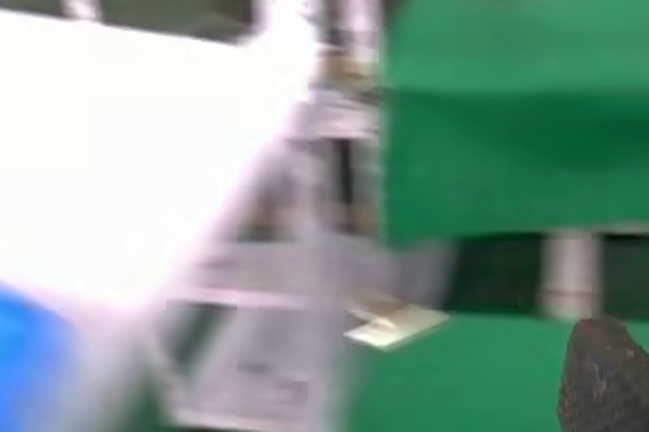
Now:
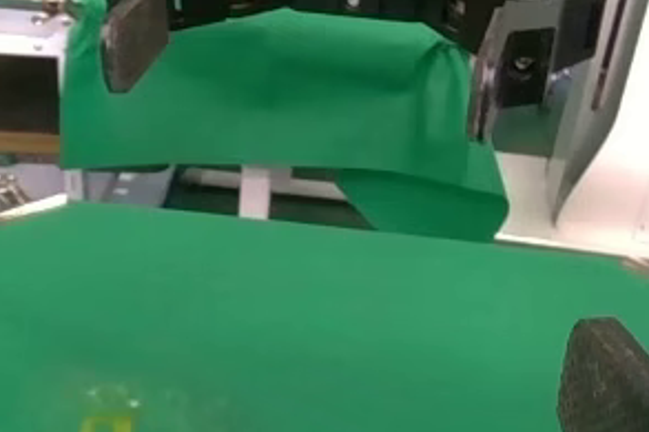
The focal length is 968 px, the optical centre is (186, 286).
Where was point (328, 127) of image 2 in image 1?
out of view
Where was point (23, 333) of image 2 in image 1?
out of view
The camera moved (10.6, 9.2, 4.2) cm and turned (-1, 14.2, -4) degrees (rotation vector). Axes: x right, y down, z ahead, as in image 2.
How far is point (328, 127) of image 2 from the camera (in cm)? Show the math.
Match in image 1: out of view, so can't triangulate
Depth by eye ≈ 134.5 cm
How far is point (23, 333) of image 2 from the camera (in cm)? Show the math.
Match in image 1: out of view, so can't triangulate
Depth by eye ≈ 65.7 cm
